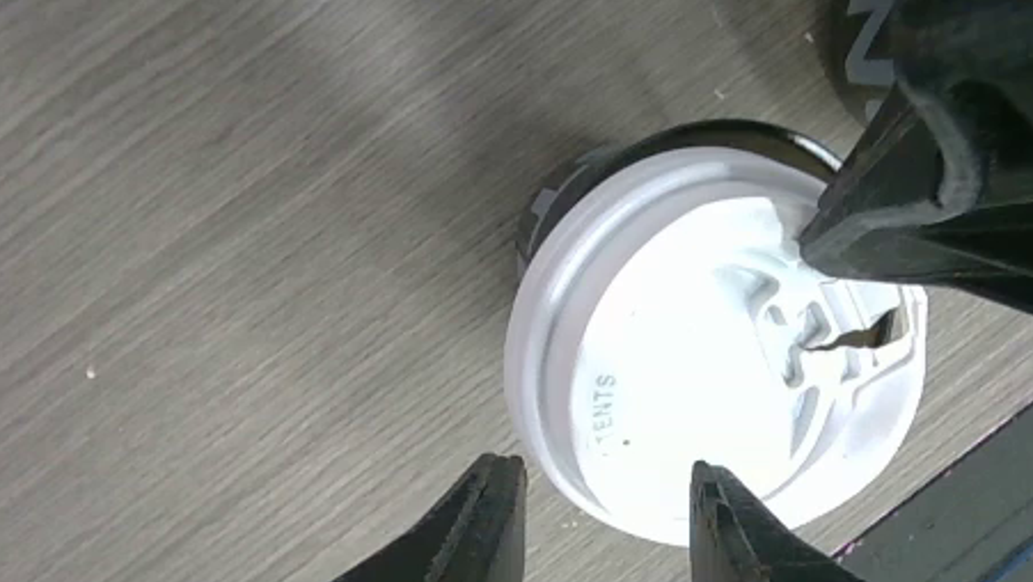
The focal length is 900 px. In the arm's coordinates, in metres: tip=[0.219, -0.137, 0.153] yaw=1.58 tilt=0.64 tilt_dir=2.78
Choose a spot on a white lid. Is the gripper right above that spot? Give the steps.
White lid: pixel (672, 315)
Spot straight below the gripper: (572, 425)
Error right in the image: about 0.020 m
Error up in the image: about 0.020 m
Image right, in the arm's axes = (cos(yaw), sin(yaw)) = (cos(1.58), sin(1.58)) = (-0.009, 1.000)
Image up, in the arm's axes = (-sin(yaw), cos(yaw)) = (-1.000, -0.009)
Move = error right * image right + error up * image up = 0.020 * (-0.009, 1.000) + 0.020 * (-1.000, -0.009) = (-0.020, 0.020) m
Goal = tip + move = (0.219, -0.137) + (-0.020, 0.020) = (0.199, -0.117) m
Length of the move = sqrt((-0.020)^2 + 0.020^2) = 0.028 m
Lined up (within 0.02 m)? 0.028 >= 0.02, so no
